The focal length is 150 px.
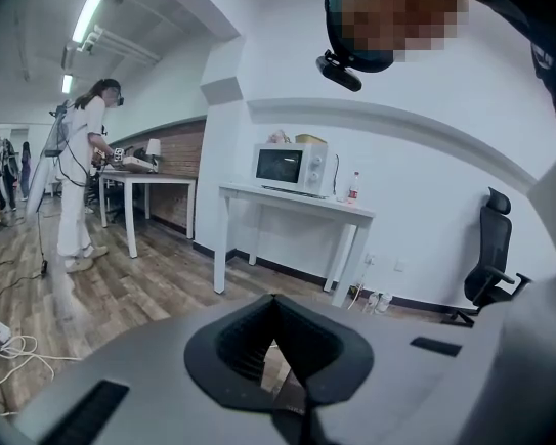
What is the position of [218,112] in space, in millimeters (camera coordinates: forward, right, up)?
(1183, -537, 1018)

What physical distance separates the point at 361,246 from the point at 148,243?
6.420 ft

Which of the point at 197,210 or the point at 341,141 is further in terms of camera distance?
the point at 197,210

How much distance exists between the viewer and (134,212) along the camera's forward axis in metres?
2.280

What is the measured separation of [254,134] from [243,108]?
0.249 meters

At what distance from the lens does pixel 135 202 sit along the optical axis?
229.5cm

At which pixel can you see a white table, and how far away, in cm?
(294, 197), 67.2 cm

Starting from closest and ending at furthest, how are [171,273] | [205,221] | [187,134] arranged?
[171,273] → [205,221] → [187,134]

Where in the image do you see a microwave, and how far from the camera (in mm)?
(283, 167), 777 mm

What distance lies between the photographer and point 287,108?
1.158 m

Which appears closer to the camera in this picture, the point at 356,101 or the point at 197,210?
the point at 356,101

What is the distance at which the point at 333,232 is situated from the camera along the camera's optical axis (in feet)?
3.934

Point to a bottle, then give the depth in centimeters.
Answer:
[355,186], 104.0 centimeters

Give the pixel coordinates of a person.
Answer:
[80, 176]

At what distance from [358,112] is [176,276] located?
1930mm

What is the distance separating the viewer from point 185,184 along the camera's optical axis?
1.705m

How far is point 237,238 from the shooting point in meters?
1.527

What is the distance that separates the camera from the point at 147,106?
65.60 inches

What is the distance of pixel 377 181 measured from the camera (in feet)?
3.395

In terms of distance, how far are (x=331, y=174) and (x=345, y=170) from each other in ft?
1.409

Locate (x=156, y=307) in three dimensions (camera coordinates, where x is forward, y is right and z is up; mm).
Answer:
(726, -742, -526)
